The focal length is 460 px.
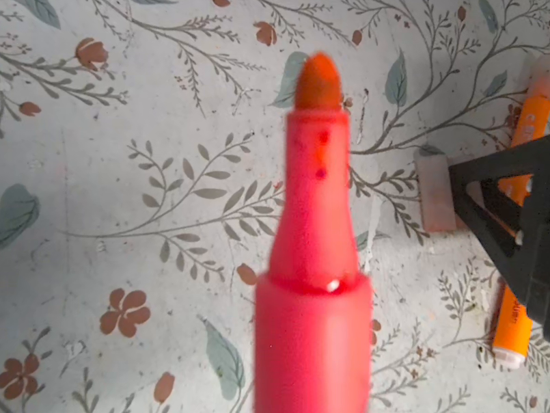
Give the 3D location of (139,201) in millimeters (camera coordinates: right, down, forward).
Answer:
(-52, -3, 181)

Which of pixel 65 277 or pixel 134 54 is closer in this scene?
pixel 65 277

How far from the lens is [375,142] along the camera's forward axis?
0.754 feet

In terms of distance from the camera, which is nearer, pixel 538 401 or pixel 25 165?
pixel 25 165

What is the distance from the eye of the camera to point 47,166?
170 millimetres

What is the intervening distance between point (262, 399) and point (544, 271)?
13.9 cm

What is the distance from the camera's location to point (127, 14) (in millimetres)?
190

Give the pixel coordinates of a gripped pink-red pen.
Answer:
[311, 338]

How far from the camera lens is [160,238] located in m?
0.182

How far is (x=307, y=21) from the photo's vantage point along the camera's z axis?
0.225 metres

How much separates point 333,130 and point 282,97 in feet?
0.534

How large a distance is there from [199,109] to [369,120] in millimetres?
87

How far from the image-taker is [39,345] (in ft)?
0.530

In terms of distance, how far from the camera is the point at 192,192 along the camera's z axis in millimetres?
190

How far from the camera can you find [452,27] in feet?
0.872

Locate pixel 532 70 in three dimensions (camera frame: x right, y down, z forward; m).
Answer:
(0.167, -0.083, 0.284)

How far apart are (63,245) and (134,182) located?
1.26 inches

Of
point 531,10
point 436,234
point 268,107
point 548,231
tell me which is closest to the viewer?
point 548,231
